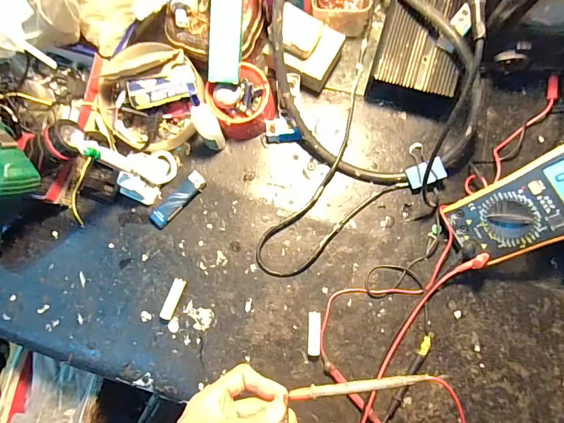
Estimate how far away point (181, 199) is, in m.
0.48
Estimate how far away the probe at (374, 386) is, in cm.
36.2
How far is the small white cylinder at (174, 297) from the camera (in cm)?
47.4
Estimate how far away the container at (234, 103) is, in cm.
48.8
